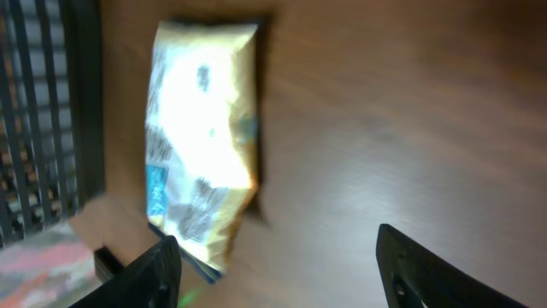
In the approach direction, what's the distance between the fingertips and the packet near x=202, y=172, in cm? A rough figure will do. about 16 centimeters
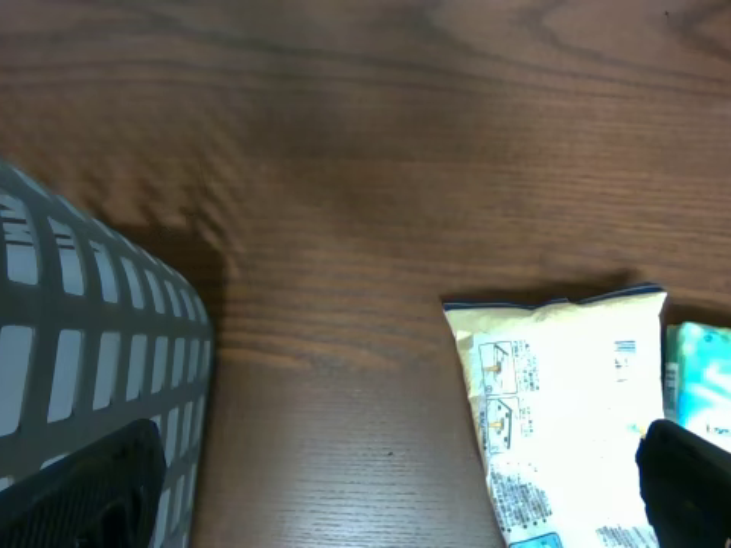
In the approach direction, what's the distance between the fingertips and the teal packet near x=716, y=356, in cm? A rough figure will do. about 17 centimeters
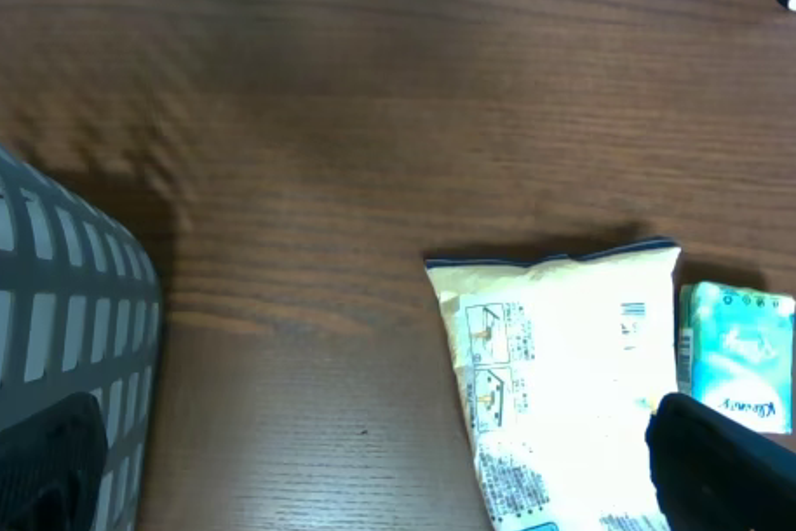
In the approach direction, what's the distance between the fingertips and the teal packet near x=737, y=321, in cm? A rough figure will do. about 18 centimeters
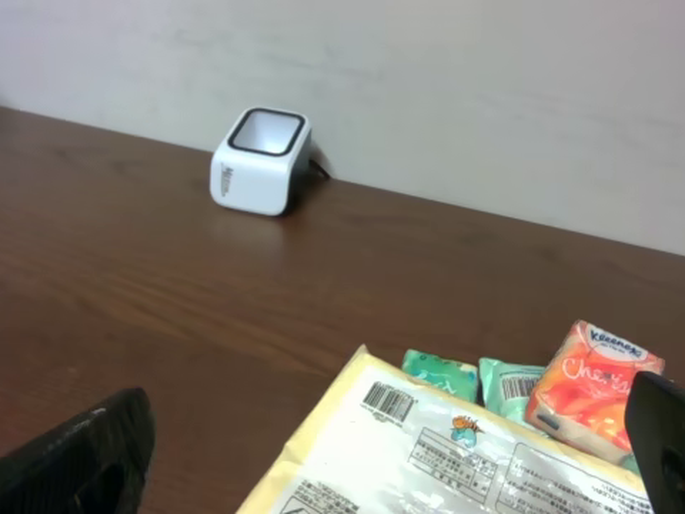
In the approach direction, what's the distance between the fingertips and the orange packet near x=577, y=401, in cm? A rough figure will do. about 12 centimeters
